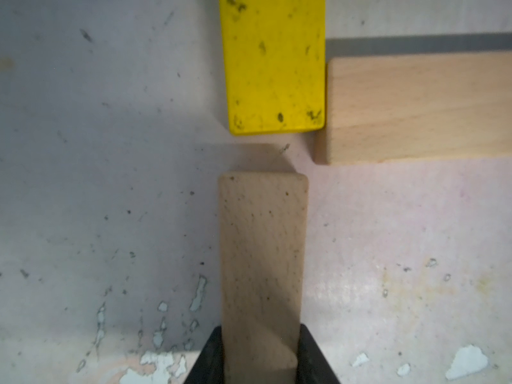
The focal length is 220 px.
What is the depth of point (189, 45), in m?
0.071
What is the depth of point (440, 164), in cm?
8.3
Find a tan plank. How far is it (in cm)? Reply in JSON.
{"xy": [449, 106], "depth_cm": 6.8}
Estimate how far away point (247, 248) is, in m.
0.074
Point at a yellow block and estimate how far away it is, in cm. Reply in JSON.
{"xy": [271, 31], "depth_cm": 6.1}
